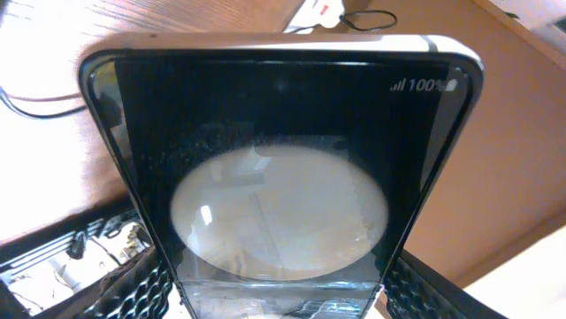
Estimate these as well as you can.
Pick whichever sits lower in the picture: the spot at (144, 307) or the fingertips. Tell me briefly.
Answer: In the picture, the spot at (144, 307) appears lower than the fingertips.
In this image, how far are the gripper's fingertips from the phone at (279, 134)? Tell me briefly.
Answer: The distance from the fingertips to the phone at (279, 134) is 51 millimetres.
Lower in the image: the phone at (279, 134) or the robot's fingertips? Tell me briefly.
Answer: The robot's fingertips are lower in the image.
